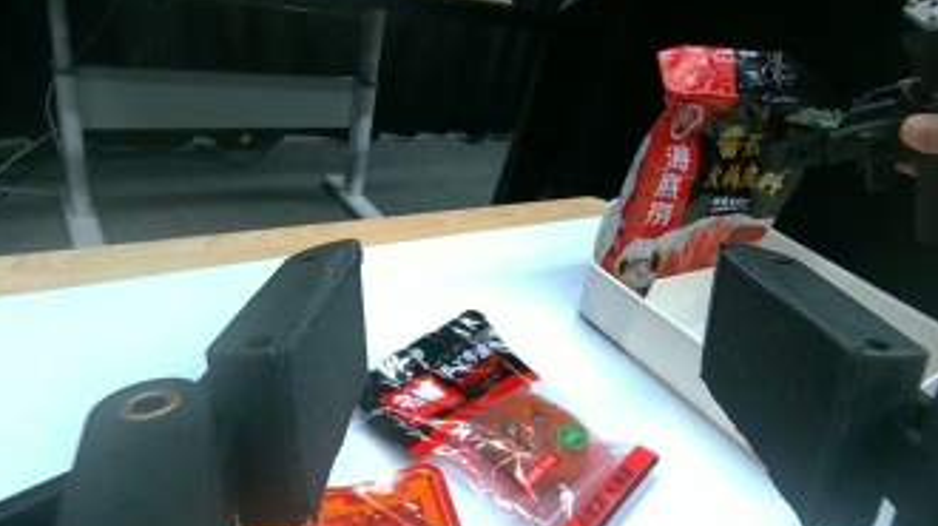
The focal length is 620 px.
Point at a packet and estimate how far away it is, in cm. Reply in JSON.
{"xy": [456, 402], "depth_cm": 35.3}
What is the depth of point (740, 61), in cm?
38.9
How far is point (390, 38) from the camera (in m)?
2.32
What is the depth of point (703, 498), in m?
0.36
